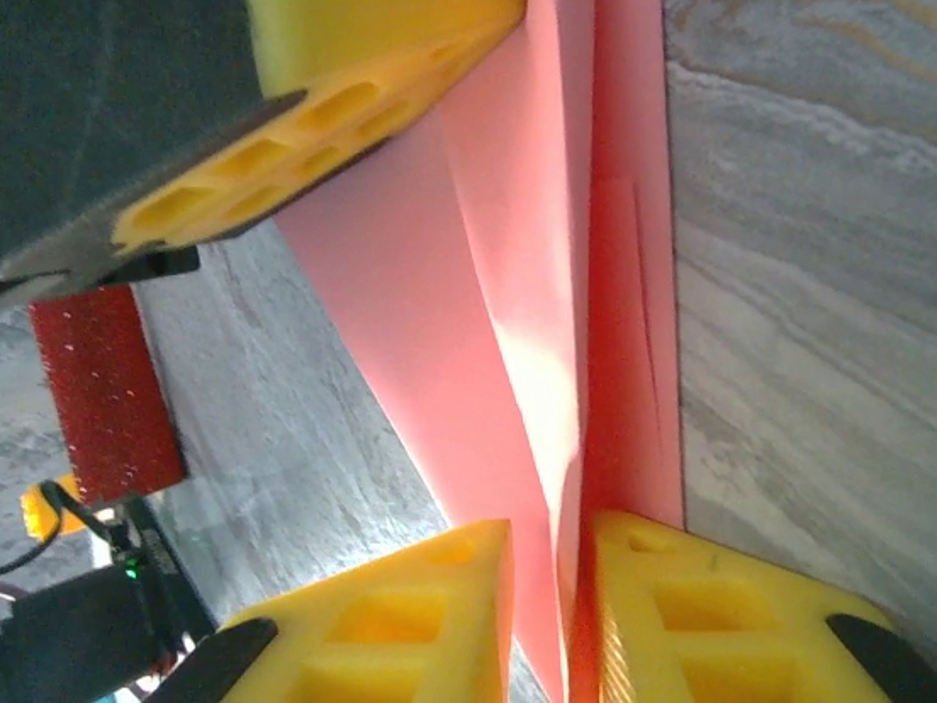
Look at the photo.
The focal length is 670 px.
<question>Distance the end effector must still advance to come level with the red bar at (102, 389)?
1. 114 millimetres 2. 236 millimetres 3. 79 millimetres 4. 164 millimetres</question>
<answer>4</answer>
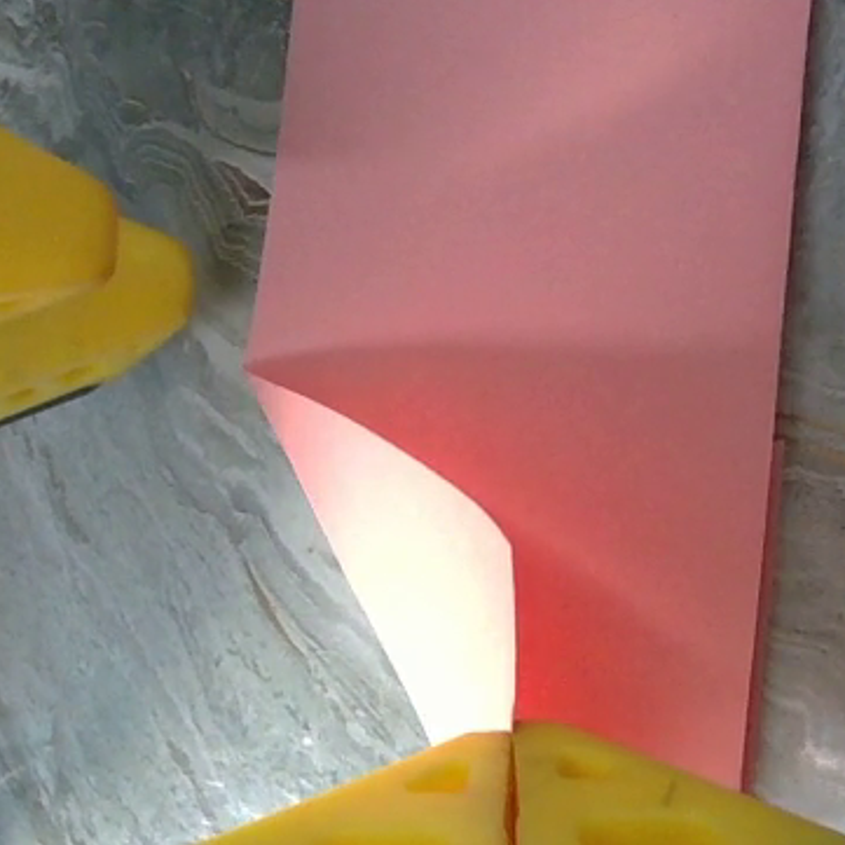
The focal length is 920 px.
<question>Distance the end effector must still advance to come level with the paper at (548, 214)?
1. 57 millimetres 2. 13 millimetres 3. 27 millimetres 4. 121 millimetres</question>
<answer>1</answer>
